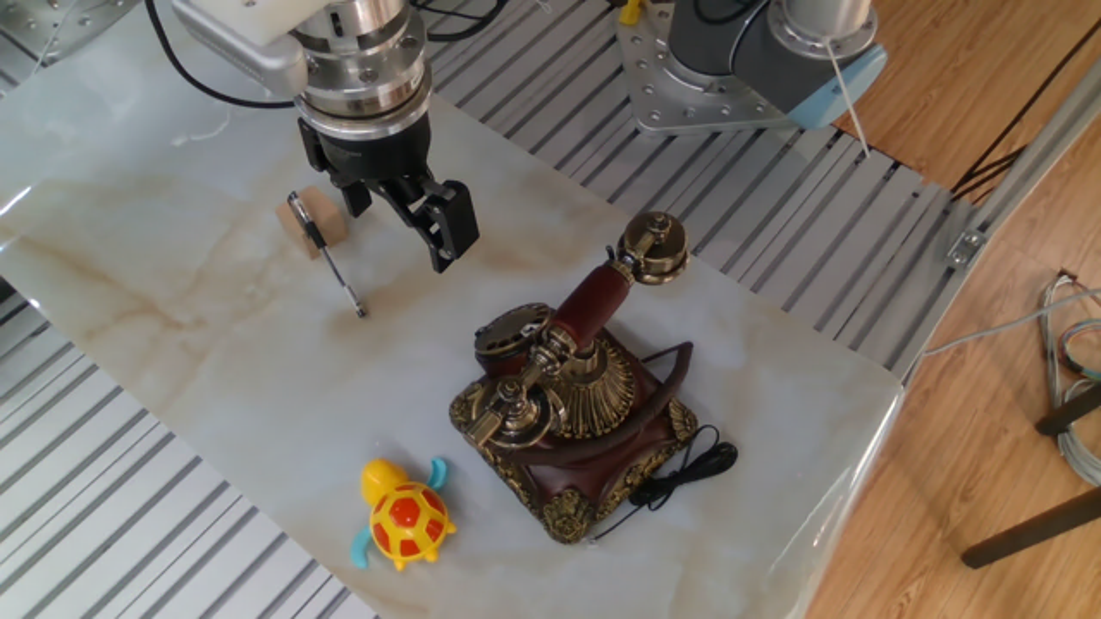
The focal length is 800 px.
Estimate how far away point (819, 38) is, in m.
0.815
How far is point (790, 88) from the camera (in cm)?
87.8
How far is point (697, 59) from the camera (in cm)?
97.7
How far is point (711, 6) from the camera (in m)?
0.908
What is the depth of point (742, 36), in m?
0.900
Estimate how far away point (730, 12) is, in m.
0.904
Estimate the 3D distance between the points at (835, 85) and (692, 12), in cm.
19.5
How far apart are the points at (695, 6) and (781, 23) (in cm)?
12.3
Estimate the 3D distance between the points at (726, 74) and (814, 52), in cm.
17.6
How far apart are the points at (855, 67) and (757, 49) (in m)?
0.111
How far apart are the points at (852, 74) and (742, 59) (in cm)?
12.9
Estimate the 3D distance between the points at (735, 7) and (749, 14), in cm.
1.9
